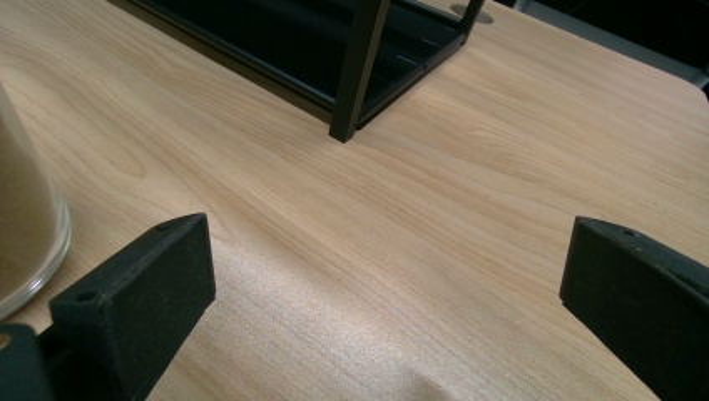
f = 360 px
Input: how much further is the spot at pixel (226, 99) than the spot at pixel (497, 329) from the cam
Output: 2.7 inches.
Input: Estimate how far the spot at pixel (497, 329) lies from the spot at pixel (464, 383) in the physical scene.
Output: 1.2 inches.
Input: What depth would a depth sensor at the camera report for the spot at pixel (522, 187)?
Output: 9.1 inches.
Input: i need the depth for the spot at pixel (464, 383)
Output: 5.3 inches.
